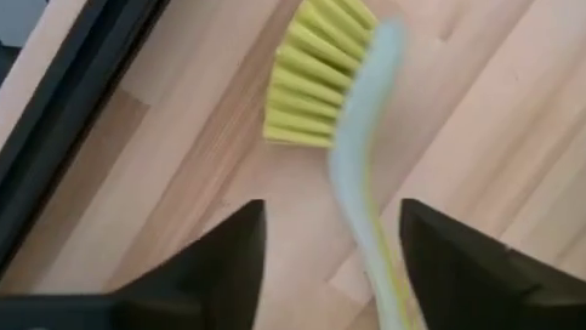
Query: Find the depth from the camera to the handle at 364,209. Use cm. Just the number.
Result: 18.3
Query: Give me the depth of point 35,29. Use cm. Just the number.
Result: 16.1
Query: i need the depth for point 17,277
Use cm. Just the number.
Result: 18.9
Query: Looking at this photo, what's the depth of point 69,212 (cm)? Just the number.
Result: 18.3
